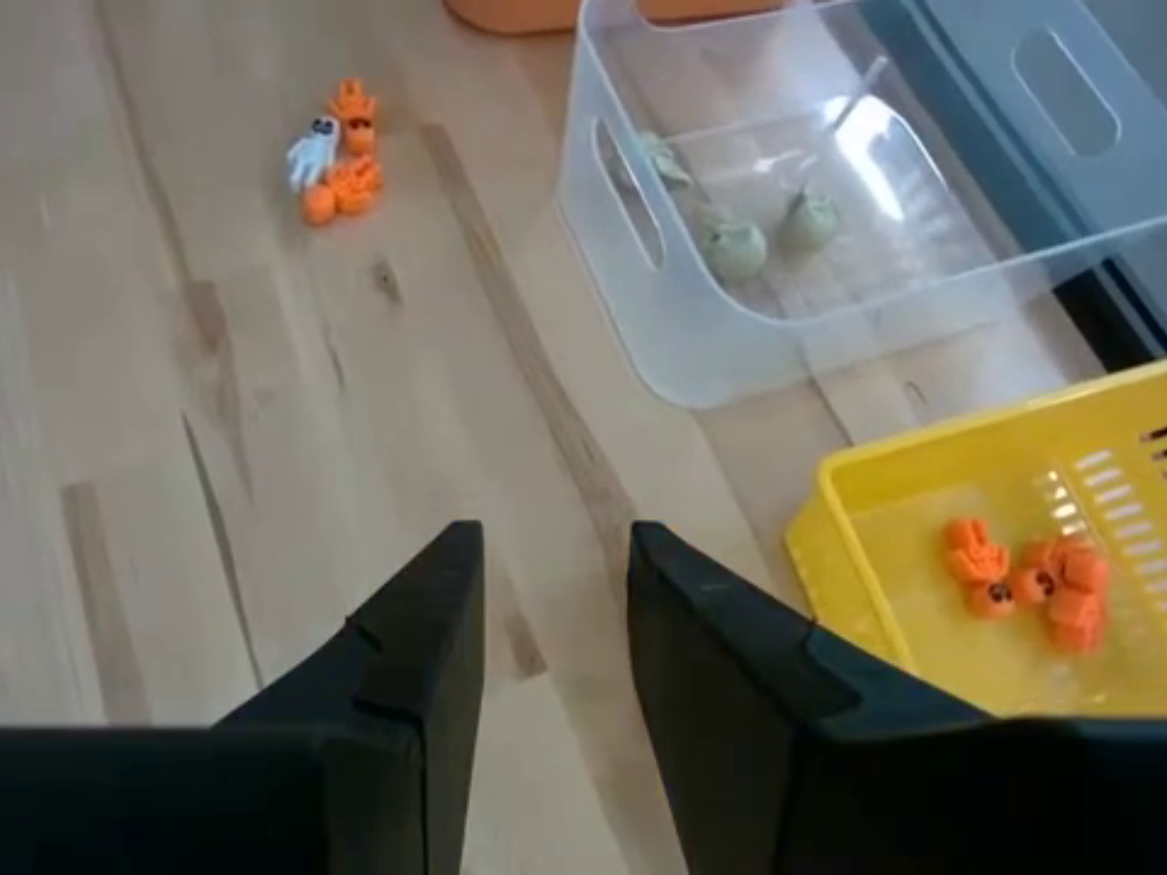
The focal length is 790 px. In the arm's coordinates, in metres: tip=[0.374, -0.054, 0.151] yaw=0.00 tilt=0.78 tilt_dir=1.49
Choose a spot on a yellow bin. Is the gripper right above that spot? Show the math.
Yellow bin: at (1119, 463)
Where the gripper would land: (486, 692)
Gap right in the image ≈ 0.233 m
Gap up in the image ≈ 0.080 m
Image right, in the arm's axes = (cos(yaw), sin(yaw)) = (cos(0.00), sin(0.00)) = (1.000, 0.000)
Image up, in the arm's axes = (-sin(yaw), cos(yaw)) = (0.000, 1.000)
Move = gap right · image right + gap up · image up = 0.233 · (1.000, 0.000) + 0.080 · (0.000, 1.000) = (0.233, 0.080) m
New position = tip + move = (0.374, -0.054) + (0.233, 0.080) = (0.607, 0.026) m
Distance to move = √(0.233² + 0.080²) = 0.246 m
Lined up (within 0.02 m)? 0.246 ≥ 0.02, so no
